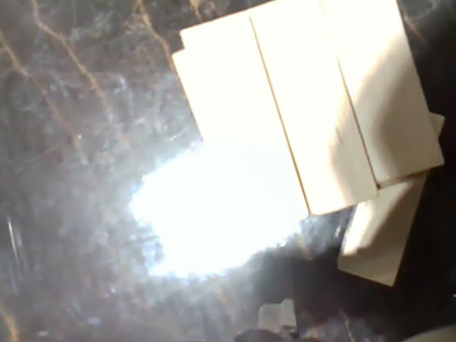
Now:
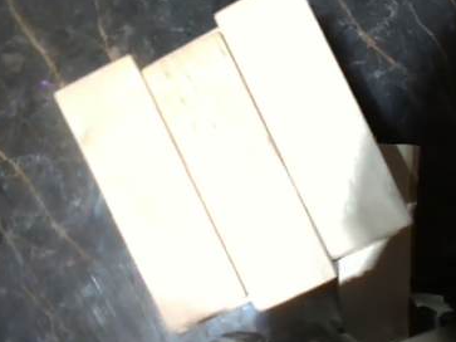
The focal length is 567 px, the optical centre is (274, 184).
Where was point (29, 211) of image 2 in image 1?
[98, 121]
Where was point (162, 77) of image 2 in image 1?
[265, 18]
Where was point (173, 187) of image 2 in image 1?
[259, 106]
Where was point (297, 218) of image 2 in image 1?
[352, 145]
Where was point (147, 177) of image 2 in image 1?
[239, 95]
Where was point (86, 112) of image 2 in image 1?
[198, 35]
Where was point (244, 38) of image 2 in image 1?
out of view
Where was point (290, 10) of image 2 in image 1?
out of view
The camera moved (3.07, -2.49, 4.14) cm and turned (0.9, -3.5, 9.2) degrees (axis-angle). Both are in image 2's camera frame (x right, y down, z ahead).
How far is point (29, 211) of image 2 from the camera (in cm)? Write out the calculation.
In image 1: (98, 121)
Lens distortion: small
Corrected for the turn = (98, 121) rotated by (-0.9, 3.5, -9.2) degrees = (128, 157)
Disparity in x = 128 - 29 = 99 px
Pixels from centre = 128 - 274 = -146 px
Depth = (focal length * move right - pixels from centre * move ahead) / disparity = (567 * 3.07 - (-146) * 4.14) / 99 = (1740.69 - (-604.44)) / 99 = 2345.13 / 99 = 23.7 cm
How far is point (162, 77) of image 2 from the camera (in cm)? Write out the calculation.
In image 1: (265, 18)
Lens distortion: small
Corrected for the turn = (265, 18) rotated by (-0.9, 3.5, -9.2) degrees = (274, 28)
Disparity in x = 274 - 162 = 112 px
Pixels from centre = 274 - 274 = 0 px
Depth = (focal length * move right - pixels from centre * move ahead) / disparity = (567 * 3.07 - 0 * 4.14) / 112 = (1740.69 - 0) / 112 = 1740.69 / 112 = 15.5 cm
